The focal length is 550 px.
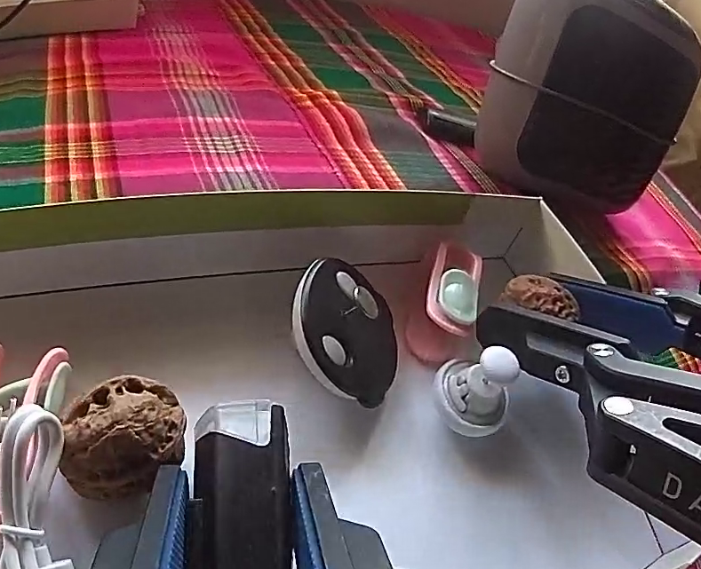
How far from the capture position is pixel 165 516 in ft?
0.29

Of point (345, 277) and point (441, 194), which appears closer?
point (345, 277)

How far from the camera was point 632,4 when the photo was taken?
0.22 metres

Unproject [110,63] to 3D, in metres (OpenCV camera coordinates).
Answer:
(-0.127, -0.128, 0.268)

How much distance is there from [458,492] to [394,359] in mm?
46

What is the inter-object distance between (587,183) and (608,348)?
0.574ft

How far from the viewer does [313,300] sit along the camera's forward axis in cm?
15.2

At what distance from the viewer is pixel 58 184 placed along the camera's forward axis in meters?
0.19

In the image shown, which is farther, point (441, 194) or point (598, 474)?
point (441, 194)

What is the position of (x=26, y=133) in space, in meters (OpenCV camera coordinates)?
(-0.140, -0.072, 0.207)

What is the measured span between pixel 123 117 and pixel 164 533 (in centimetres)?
20.9

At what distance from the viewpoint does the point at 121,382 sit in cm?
11.5

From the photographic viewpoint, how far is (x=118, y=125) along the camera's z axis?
0.752 feet

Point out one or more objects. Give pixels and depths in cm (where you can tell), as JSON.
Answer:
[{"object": "plaid cloth", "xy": [149, 130], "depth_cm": 23.2}, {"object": "white cable", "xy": [25, 503]}, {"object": "black block", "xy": [244, 539], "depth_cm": 9.4}]

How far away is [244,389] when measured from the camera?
0.15 m

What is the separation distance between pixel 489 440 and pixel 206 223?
11.4 centimetres

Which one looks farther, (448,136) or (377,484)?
(448,136)

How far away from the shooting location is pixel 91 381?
0.456 ft
